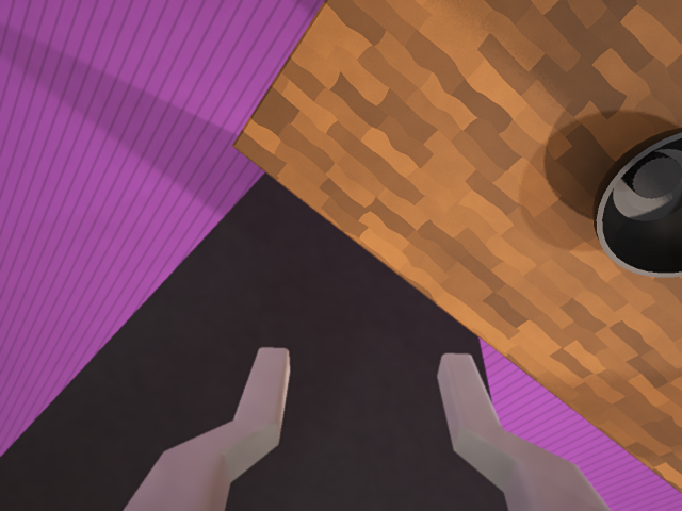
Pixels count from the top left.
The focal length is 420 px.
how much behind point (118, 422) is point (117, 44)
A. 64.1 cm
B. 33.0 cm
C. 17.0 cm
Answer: A
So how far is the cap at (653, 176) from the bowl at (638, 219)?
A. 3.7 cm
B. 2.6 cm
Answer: A
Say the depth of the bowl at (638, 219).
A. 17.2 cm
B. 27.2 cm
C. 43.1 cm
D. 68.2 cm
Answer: B
